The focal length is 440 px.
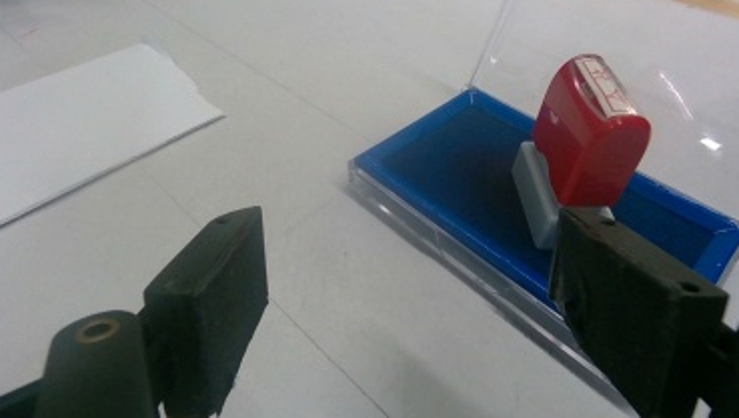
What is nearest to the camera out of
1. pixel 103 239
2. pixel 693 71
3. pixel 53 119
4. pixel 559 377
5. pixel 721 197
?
pixel 559 377

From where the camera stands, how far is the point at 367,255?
175mm

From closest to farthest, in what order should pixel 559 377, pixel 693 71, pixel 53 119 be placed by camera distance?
1. pixel 559 377
2. pixel 53 119
3. pixel 693 71

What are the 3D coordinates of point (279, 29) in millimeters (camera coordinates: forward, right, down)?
(306, -63, -127)

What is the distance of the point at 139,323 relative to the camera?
0.066 m

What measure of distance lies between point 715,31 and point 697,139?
14.9 cm

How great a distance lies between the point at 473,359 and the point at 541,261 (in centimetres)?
4.3

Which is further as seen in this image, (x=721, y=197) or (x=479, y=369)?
(x=721, y=197)

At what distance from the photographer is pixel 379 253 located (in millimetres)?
176

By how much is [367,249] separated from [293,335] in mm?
46

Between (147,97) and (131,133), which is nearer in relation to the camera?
(131,133)

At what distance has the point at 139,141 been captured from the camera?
22.0 cm

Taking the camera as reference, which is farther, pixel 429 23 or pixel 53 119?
pixel 429 23

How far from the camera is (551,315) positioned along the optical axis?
0.146 metres

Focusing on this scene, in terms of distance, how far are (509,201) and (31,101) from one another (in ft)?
0.859

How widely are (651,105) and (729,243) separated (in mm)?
120

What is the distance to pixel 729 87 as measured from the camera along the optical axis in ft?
0.869

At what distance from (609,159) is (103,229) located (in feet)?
0.638

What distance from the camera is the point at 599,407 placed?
13.8 centimetres

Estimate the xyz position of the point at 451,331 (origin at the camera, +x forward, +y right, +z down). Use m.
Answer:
(0.154, 0.029, 0.043)

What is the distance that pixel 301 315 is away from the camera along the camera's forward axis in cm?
15.7

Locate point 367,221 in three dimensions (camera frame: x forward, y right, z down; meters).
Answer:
(0.187, -0.001, 0.005)

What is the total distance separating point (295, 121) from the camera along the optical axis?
0.766ft
